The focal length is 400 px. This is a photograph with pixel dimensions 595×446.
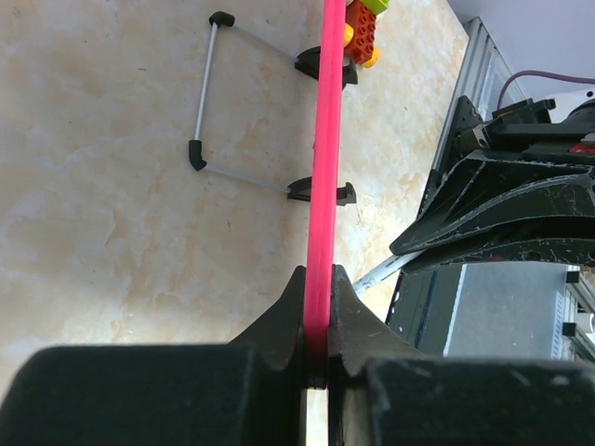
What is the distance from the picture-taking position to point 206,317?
0.336 m

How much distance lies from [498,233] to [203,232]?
0.229m

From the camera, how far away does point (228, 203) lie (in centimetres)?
36.3

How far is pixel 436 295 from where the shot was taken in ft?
1.756

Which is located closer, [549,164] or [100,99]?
[549,164]

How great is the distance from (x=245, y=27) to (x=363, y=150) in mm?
190

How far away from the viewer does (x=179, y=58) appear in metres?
0.352

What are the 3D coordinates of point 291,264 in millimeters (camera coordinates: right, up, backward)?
(-5, -41, -397)

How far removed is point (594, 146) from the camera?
0.572 ft

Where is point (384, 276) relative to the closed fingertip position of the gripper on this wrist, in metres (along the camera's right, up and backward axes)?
(0.048, -0.015, -0.109)

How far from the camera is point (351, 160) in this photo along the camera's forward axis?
1.552ft

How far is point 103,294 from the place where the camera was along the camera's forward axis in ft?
0.952

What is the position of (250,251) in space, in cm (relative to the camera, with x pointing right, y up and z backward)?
(-4.2, -2.6, -37.0)

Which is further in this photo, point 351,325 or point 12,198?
point 12,198

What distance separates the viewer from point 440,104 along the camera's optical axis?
24.49 inches

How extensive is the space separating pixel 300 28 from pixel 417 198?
26.6 cm

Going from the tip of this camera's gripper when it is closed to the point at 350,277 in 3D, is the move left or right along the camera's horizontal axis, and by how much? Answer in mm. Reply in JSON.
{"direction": "right", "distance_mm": 52}

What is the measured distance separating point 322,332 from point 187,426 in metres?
0.067

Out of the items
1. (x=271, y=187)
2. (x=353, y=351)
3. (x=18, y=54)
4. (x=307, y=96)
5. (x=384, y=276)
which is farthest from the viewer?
(x=307, y=96)

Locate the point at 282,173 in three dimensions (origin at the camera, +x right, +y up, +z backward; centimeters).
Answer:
(-1.5, 5.0, -40.5)

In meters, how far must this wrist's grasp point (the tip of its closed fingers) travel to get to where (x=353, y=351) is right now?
0.074

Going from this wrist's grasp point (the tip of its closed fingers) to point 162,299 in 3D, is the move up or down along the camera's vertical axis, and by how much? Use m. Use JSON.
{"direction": "down", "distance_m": 0.040}

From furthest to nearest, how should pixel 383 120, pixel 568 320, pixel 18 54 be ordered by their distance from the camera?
1. pixel 568 320
2. pixel 383 120
3. pixel 18 54

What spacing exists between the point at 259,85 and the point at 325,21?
12.02 inches

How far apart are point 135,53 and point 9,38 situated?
0.082 m

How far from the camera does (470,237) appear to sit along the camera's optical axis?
0.232 meters

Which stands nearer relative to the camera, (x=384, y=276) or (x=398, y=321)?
(x=384, y=276)
